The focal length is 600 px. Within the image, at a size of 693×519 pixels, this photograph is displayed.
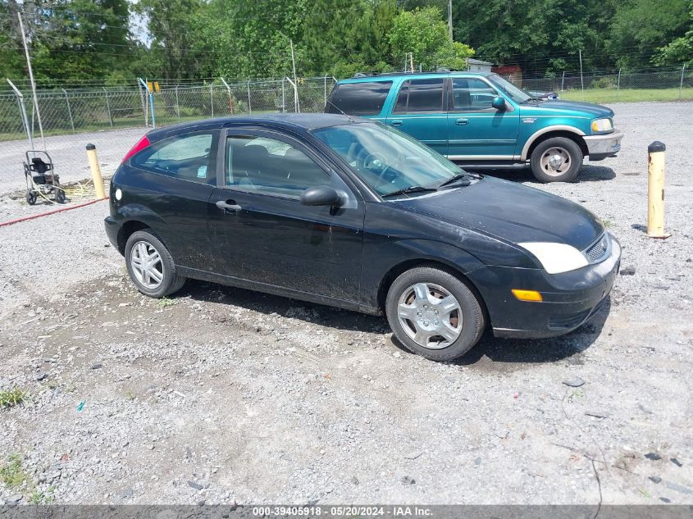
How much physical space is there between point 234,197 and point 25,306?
2.55 metres

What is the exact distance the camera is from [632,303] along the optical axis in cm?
502

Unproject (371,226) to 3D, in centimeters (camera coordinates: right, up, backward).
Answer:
(18, 23, -429)

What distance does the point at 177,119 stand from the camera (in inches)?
1223

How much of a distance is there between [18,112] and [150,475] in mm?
27100

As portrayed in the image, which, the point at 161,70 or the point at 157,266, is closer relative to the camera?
the point at 157,266

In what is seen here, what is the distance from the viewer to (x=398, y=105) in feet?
34.3

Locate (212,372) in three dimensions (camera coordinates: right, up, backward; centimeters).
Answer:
(-96, -81, -430)

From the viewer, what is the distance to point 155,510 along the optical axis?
9.80 ft

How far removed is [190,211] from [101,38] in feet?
138

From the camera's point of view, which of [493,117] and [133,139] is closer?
[493,117]

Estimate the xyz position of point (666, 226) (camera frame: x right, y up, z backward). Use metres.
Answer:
(3.76, 0.39, -7.05)

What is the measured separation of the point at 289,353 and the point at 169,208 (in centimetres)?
181

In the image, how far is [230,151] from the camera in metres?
5.07

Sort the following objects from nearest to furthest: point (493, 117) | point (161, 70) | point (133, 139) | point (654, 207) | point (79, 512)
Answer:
point (79, 512) < point (654, 207) < point (493, 117) < point (133, 139) < point (161, 70)

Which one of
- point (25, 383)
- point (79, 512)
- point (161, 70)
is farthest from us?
point (161, 70)

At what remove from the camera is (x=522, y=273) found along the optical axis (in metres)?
3.84

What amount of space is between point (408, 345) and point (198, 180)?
233 centimetres

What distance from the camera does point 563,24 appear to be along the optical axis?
59.2 metres

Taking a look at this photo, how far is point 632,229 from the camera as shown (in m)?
7.04

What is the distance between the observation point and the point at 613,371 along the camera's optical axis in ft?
13.0

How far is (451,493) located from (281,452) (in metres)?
0.97

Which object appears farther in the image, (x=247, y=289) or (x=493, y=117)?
(x=493, y=117)
